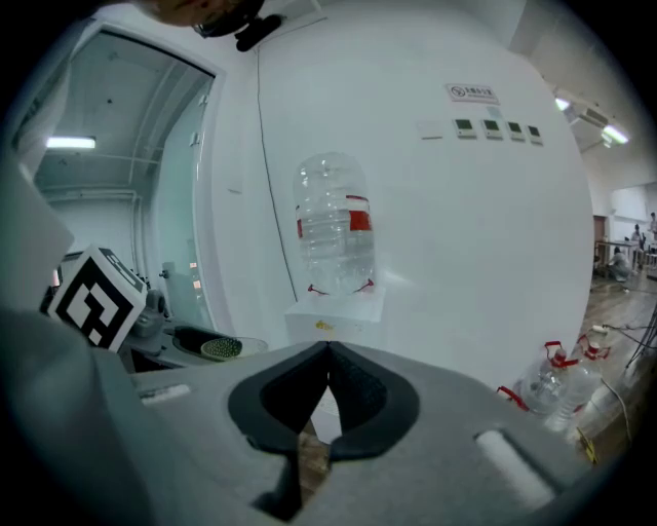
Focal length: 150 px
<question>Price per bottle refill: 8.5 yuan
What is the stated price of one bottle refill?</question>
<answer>8.5 yuan</answer>
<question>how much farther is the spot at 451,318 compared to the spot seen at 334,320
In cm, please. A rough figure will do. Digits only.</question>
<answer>11</answer>
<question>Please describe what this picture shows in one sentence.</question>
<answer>The picture is a wide-angle view past a gripper's dark jaws towards a white wall, with a large clear bottle on a white stand, a glass door on the left and more bottles on the floor to the right.</answer>
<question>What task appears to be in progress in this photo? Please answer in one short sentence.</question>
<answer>A gripper appears to be approaching a large water bottle, possibly in order to handle it.</answer>
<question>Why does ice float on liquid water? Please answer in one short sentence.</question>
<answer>Ice floats because it is less dense than liquid water.</answer>
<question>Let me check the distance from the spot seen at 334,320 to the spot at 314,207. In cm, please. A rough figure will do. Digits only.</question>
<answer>32</answer>
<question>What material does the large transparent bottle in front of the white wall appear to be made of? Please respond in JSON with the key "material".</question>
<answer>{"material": "plastic"}</answer>
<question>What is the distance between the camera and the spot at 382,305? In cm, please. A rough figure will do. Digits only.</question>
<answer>44</answer>
